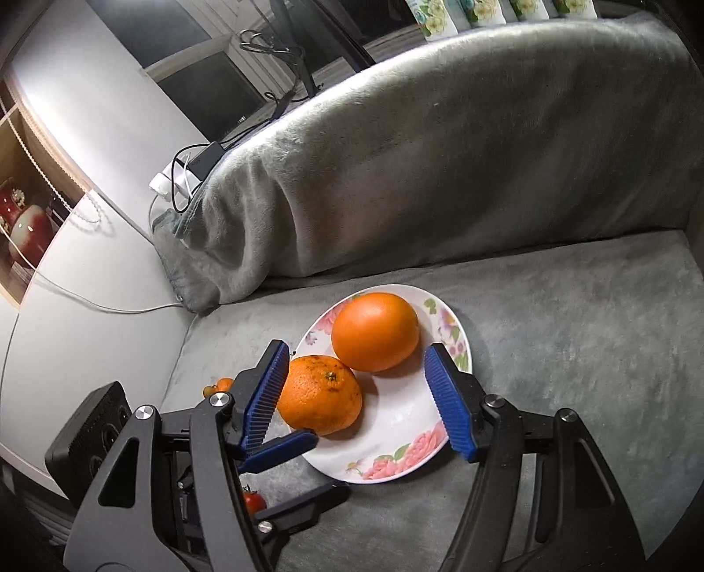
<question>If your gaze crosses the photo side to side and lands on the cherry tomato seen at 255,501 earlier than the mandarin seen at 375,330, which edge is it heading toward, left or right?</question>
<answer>right</answer>
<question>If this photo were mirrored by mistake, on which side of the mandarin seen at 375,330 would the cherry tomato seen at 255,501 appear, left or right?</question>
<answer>right</answer>
